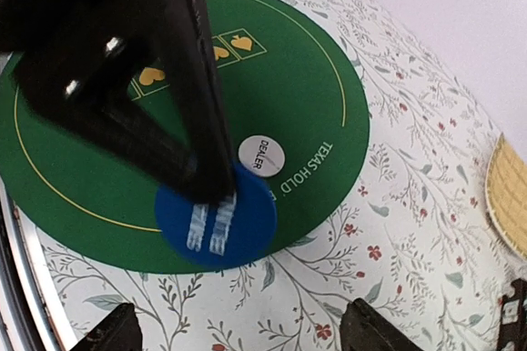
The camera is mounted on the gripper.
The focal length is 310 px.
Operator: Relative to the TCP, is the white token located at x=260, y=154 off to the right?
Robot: yes
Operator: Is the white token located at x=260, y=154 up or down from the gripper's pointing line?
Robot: Move the gripper down.
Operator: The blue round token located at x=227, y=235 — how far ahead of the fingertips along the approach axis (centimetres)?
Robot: 3 centimetres ahead.
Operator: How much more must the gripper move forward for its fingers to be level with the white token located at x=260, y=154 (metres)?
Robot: About 0.22 metres along the axis.
